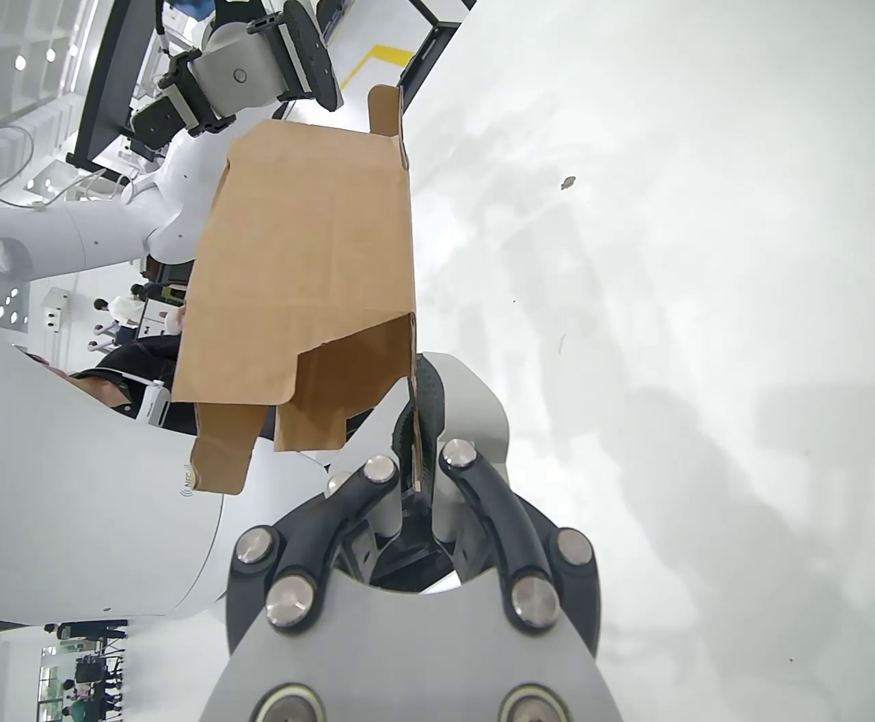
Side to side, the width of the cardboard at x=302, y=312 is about 7 cm.
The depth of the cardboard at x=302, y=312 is 11 cm.
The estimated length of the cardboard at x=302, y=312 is 16 cm.
